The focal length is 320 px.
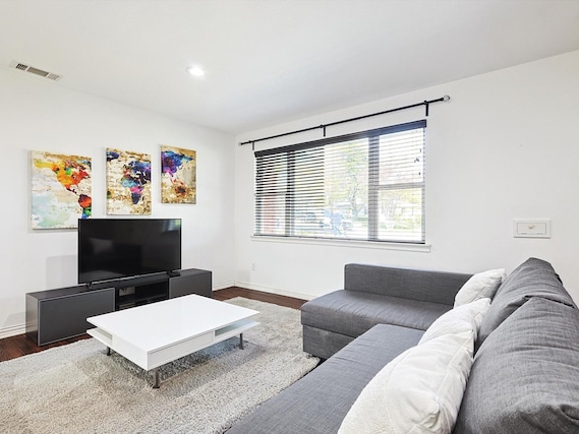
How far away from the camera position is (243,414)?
1.78 metres

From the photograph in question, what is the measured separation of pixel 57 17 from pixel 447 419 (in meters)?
2.96

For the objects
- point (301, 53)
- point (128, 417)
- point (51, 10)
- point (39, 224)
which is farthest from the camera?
point (39, 224)

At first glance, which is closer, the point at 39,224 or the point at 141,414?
the point at 141,414

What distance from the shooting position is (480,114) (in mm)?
2986

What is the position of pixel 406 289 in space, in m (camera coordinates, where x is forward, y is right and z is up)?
(2.67, 0.98, -0.61)

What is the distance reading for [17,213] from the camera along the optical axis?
9.90 feet

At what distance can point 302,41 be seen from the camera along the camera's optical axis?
94.1 inches

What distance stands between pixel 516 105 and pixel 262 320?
3133mm

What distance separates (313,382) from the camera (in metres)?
1.36

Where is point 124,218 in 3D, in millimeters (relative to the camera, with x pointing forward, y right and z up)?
(3779, -1968, -12)

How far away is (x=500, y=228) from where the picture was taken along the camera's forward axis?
114 inches

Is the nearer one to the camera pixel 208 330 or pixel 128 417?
pixel 128 417

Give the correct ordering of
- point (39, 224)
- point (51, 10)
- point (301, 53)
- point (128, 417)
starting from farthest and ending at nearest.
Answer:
1. point (39, 224)
2. point (301, 53)
3. point (51, 10)
4. point (128, 417)

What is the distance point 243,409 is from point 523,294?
60.3 inches

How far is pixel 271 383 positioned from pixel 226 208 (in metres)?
3.26

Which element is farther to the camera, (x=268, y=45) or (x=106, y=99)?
(x=106, y=99)

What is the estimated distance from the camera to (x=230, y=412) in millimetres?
1789

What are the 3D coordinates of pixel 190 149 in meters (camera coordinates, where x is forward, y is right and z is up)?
(4.46, -1.39, 0.94)

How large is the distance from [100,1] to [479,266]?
11.9 ft

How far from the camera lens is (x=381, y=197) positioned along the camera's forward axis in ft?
11.9

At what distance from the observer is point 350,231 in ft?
12.8

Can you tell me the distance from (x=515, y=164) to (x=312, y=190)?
221 centimetres
